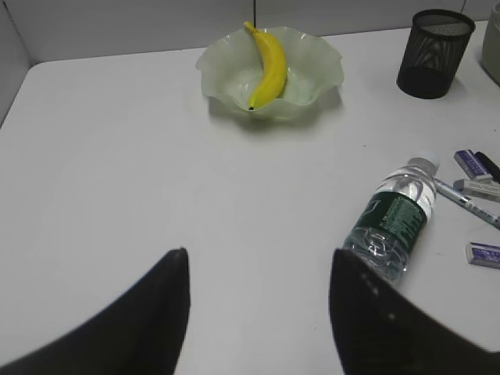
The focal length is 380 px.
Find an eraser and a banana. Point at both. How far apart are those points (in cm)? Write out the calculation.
Eraser: at (466, 158), depth ≈ 48.1 cm
Banana: at (269, 87), depth ≈ 55.7 cm
Offset in the image plane ≈ 26.1 cm
Depth offset = 55.7 - 48.1 = 7.6 cm
Straight-line distance = √(offset in the image plane² + depth offset²) = √(26.1² + 7.6²) = 27.2 cm
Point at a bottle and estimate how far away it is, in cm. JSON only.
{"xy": [383, 237], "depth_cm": 35.3}
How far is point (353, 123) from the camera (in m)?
0.548
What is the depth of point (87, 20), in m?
0.640
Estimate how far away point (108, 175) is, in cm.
48.7
